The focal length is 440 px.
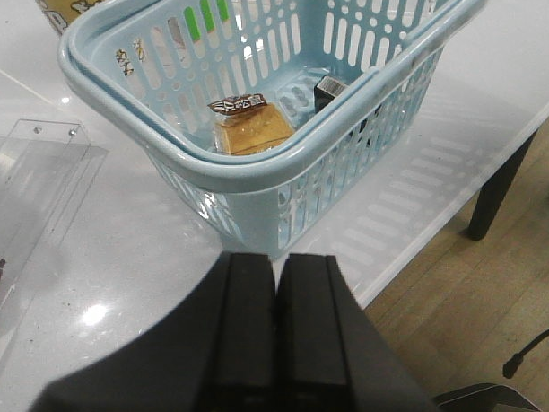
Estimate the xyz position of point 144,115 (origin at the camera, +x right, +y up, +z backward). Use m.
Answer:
(-0.083, 0.058, -0.281)

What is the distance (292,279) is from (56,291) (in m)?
0.393

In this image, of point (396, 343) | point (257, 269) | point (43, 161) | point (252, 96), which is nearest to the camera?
point (257, 269)

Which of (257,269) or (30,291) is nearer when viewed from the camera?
(257,269)

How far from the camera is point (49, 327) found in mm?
408

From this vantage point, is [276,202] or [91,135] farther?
[91,135]

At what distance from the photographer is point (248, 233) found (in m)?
0.364

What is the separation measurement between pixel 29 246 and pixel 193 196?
7.39 inches

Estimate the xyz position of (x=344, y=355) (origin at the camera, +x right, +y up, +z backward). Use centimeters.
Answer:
(1.2, -2.6, -7.7)

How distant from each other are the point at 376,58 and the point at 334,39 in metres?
0.059

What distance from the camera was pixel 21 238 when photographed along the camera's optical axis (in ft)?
1.517

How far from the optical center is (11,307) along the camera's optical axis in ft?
1.384

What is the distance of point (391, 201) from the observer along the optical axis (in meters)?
0.449

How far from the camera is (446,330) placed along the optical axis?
3.839ft

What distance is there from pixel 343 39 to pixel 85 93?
0.341 metres

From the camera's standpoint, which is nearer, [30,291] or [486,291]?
[30,291]

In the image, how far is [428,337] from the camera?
3.825ft

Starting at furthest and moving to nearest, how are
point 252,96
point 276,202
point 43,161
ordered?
point 43,161, point 252,96, point 276,202

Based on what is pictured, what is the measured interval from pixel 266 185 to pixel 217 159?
33 mm

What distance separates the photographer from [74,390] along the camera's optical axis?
0.062 metres

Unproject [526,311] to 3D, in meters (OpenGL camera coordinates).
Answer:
(0.662, -0.275, -1.174)

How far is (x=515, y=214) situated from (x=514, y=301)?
28.1 cm

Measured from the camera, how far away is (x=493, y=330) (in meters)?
1.156
